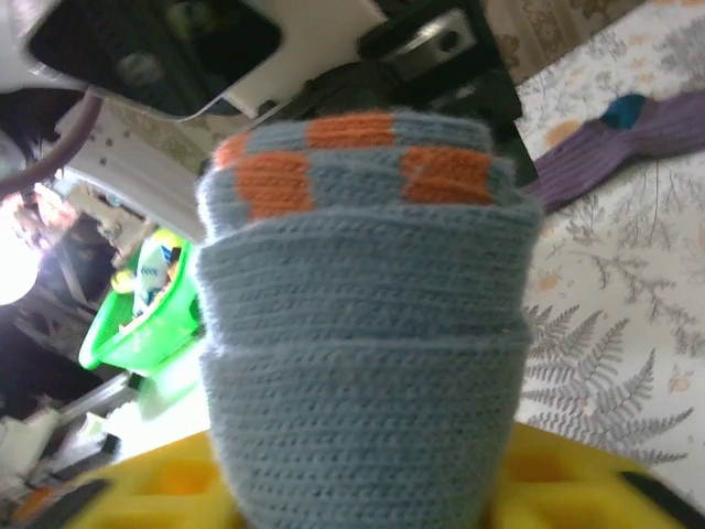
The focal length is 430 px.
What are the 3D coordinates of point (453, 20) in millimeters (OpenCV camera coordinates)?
(28, -70, 123)

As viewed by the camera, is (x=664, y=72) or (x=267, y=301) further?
(x=664, y=72)

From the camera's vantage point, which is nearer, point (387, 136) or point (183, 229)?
point (387, 136)

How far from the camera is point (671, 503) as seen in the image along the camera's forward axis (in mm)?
56

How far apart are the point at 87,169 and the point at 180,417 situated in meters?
0.414

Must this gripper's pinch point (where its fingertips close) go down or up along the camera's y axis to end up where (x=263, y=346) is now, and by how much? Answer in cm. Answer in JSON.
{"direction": "up", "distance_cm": 2.5}

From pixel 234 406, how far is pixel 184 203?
1.221 ft

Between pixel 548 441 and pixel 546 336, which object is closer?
pixel 548 441

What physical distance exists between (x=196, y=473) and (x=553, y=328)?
1.095 ft

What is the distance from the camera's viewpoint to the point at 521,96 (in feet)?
1.835

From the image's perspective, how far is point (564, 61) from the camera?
0.544 m

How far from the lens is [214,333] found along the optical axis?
5.8 cm

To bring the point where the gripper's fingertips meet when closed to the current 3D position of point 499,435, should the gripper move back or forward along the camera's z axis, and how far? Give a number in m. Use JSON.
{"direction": "back", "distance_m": 0.035}

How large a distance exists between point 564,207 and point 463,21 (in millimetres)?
335

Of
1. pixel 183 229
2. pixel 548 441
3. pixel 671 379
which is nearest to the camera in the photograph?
pixel 548 441

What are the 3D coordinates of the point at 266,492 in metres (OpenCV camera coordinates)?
(-0.012, 0.029, 0.055)

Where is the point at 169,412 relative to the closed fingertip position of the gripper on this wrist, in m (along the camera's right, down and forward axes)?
(-0.290, 0.194, 0.567)

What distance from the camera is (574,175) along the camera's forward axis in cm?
41.1

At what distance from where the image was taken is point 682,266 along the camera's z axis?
310 mm

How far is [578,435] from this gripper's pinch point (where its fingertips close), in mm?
261

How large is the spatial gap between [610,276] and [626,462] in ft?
1.049

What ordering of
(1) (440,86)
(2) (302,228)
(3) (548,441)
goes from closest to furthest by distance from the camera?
1. (2) (302,228)
2. (3) (548,441)
3. (1) (440,86)

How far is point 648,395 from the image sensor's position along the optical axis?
10.92 inches

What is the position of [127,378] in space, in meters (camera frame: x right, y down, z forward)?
(-0.419, 0.209, 0.781)

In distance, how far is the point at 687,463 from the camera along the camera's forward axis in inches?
9.69

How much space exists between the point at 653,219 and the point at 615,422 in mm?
170

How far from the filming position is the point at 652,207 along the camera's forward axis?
1.155 feet
